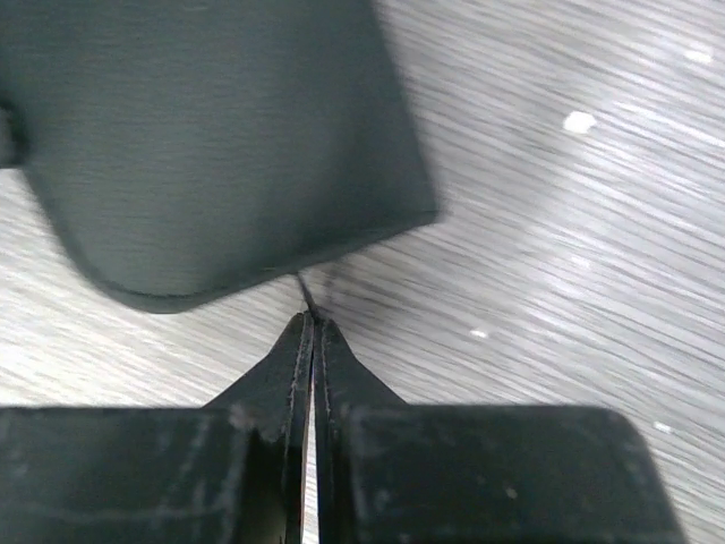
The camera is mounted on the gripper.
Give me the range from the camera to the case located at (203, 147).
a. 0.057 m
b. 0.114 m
b. 0.114 m
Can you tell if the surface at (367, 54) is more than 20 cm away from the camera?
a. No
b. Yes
a. No
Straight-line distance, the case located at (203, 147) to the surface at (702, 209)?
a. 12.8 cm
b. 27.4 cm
a. 12.8 cm
